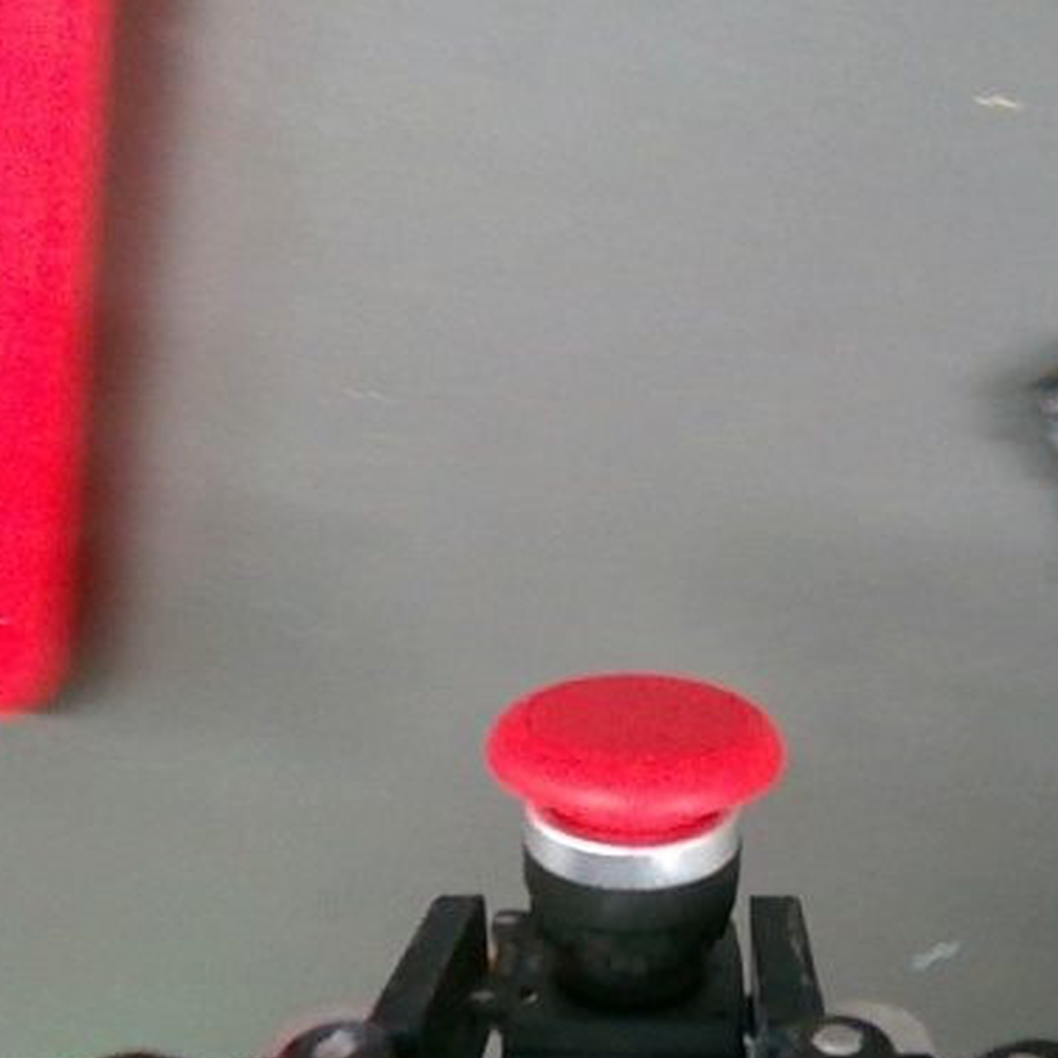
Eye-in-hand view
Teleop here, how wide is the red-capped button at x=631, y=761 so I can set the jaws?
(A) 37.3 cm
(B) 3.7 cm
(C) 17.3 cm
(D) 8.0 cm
B
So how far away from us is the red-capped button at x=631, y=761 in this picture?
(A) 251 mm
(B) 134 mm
B
